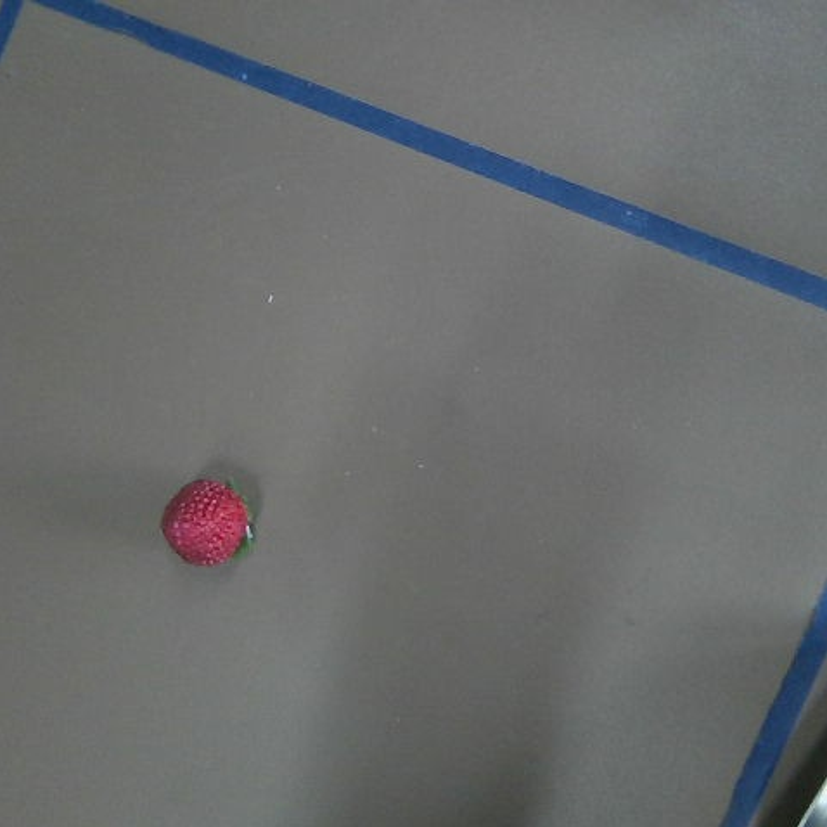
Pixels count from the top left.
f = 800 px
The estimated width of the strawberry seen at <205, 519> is 3.0 cm.
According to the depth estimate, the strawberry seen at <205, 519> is 29.5 cm from the camera.
